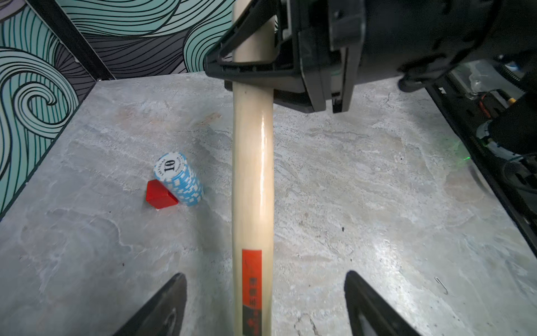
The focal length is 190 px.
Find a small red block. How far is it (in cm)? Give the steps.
Pixel: (159, 195)
Opposite edges: (147, 185), (168, 206)
Size in pixels = sqrt((168 - 147)**2 + (206 - 185)**2) = 30 px
Actual size ~ 4.0 cm
Distance = focal length * actual size / size in pixels = 190 * 4.0 / 30 = 25.3 cm
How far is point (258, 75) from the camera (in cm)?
11.0
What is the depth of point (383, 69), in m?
0.10
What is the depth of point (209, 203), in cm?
27.7
